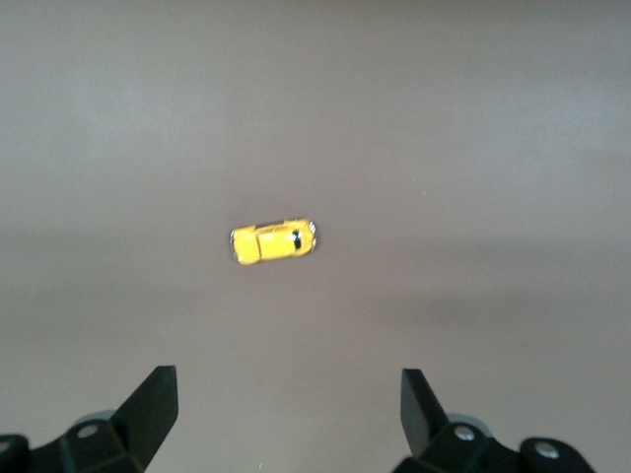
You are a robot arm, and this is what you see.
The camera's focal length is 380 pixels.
sensor-to-surface at (468, 385) distance = 55.1 centimetres.
sensor-to-surface at (459, 351) distance = 54.1 centimetres.
sensor-to-surface at (568, 430) distance = 56.0 centimetres.
sensor-to-surface at (135, 67) distance = 47.9 centimetres.
sensor-to-surface at (495, 314) distance = 53.1 centimetres.
sensor-to-surface at (20, 423) distance = 57.7 centimetres.
